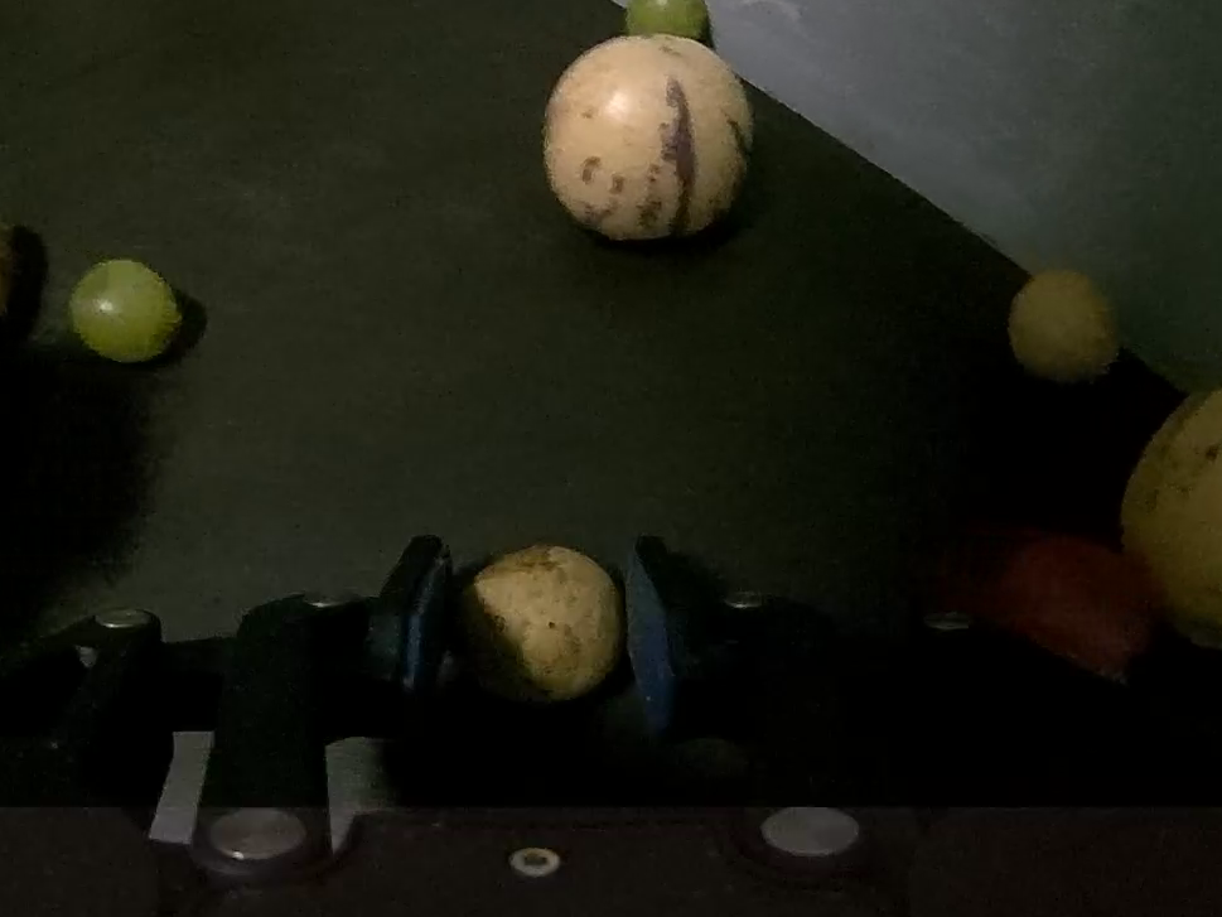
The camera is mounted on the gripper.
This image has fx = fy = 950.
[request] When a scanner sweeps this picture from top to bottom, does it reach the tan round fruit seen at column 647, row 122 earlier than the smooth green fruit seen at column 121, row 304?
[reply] yes
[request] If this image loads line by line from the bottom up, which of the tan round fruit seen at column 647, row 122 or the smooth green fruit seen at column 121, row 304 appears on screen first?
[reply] the smooth green fruit
